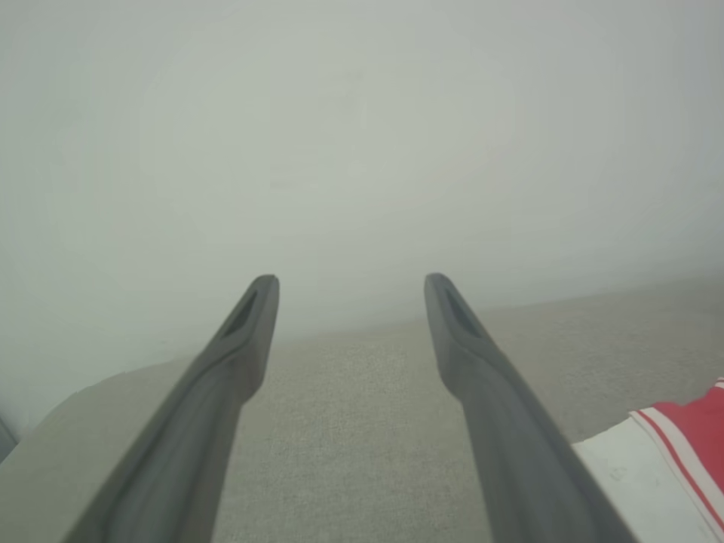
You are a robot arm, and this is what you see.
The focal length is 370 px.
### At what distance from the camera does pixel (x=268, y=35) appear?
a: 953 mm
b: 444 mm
b: 444 mm

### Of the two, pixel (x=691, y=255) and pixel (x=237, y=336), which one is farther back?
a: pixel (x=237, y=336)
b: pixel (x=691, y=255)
b: pixel (x=691, y=255)

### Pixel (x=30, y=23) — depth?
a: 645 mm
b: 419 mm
b: 419 mm

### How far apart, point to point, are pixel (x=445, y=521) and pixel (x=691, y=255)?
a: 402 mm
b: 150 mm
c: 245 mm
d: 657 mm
d: 657 mm

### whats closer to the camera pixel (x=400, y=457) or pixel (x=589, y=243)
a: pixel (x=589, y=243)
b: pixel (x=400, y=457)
b: pixel (x=400, y=457)

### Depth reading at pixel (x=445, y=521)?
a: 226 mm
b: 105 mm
a: 226 mm

